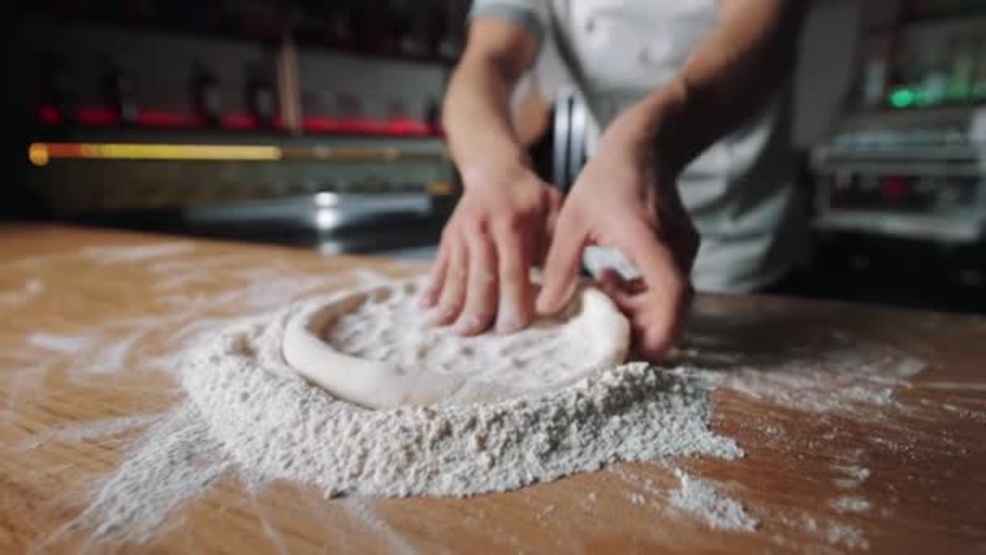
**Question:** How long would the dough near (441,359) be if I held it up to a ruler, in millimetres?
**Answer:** 266mm

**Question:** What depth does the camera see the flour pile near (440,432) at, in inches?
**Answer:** 15.8in

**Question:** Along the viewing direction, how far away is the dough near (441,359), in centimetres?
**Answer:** 53.6cm

